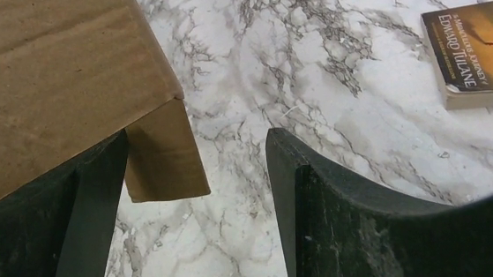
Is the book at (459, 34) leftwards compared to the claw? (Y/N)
N
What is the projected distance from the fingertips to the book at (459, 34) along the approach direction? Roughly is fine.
19 cm or so.
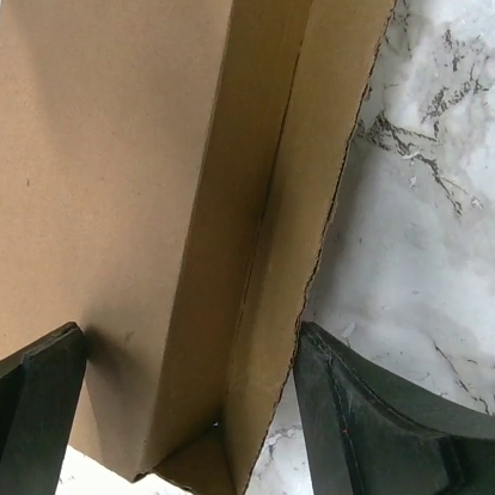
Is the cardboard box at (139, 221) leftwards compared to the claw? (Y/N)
Y
